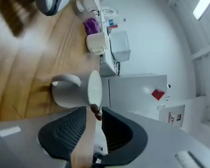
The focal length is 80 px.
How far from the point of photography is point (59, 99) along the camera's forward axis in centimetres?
14.0

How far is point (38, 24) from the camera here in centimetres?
9.7

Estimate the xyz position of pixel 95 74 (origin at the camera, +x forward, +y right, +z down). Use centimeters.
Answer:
(15.1, -2.0, -1.7)

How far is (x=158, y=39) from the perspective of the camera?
135.4 centimetres

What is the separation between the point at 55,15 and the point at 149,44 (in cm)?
176.6

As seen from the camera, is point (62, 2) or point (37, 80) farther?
point (37, 80)

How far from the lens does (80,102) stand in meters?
0.130

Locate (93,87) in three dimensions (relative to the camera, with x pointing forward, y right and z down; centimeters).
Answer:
(14.1, -2.1, 0.7)

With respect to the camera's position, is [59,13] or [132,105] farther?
[132,105]

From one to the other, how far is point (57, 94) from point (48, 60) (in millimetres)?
75

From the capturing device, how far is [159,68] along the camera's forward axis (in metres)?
1.364

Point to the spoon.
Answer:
[96, 110]

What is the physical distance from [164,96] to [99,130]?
1260mm

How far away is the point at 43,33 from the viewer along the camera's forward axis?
4.39 inches

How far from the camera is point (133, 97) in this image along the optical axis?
104.8cm

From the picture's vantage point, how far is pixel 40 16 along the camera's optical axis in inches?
3.75

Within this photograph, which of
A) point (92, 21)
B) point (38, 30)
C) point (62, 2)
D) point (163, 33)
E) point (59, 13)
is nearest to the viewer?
point (62, 2)

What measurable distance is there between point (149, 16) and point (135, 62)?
1281 millimetres
